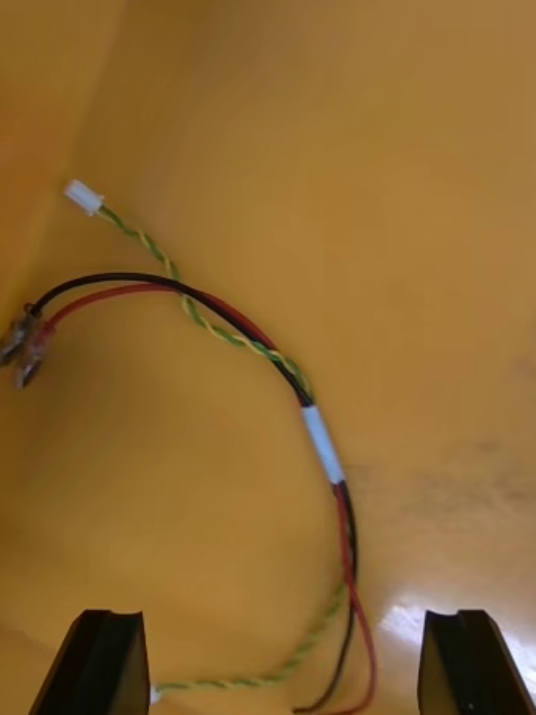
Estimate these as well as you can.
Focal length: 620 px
[request] Which is farther away in this picture, the spot at x=68, y=571 or the spot at x=528, y=113? Answer in a sentence.
[reply] Ranking the spot at x=68, y=571 and the spot at x=528, y=113 by depth, the farther comes out as the spot at x=68, y=571.
[request] Check whether the spot at x=337, y=414 lies at a greater depth than the spot at x=376, y=91.
[reply] Yes
[request] What's the 3D distance the spot at x=337, y=414 to the spot at x=289, y=654, in centimetres? No need to be exact. Answer in a sentence.
[reply] The spot at x=289, y=654 lies at a distance from the spot at x=337, y=414 of about 9cm.
[request] Need to know the nearer one: the spot at x=96, y=129 or the spot at x=289, y=654. Answer in a sentence.
[reply] The nearer to the camera, of the spot at x=96, y=129 and the spot at x=289, y=654, is the spot at x=96, y=129.
